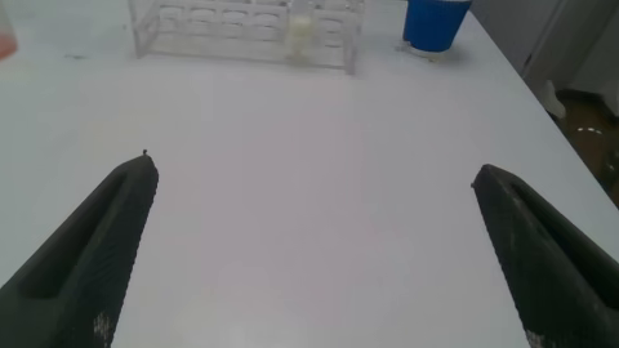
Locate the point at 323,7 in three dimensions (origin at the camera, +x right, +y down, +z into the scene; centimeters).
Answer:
(1.3, -17.4, 44.7)

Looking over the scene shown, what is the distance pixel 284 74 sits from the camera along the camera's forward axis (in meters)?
0.448

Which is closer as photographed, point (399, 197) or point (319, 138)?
point (399, 197)

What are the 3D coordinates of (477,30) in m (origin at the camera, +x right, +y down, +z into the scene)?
(0.228, -0.195, 0.593)

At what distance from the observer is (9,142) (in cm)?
32.4

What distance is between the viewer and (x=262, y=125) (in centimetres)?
37.5

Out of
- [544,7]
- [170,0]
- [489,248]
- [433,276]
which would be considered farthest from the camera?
[544,7]

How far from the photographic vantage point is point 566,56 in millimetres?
1691

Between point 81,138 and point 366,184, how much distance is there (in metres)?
0.237

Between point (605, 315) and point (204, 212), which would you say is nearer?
point (605, 315)

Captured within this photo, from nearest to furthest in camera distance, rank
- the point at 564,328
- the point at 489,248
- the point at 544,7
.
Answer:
the point at 564,328 → the point at 489,248 → the point at 544,7

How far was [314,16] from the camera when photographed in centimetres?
44.2

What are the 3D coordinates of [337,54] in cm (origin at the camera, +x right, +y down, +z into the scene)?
(3.0, -13.2, 47.4)

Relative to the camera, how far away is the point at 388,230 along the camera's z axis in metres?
0.300

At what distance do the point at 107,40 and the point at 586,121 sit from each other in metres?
1.843

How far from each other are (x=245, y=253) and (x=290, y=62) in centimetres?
26.1

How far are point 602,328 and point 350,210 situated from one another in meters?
0.239

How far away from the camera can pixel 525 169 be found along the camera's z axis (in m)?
0.368

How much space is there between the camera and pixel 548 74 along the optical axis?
169.8 cm

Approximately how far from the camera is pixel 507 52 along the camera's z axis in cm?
158.5

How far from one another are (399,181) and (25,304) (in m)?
0.298

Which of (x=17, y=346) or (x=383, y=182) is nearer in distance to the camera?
(x=17, y=346)

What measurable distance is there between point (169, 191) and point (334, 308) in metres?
0.147
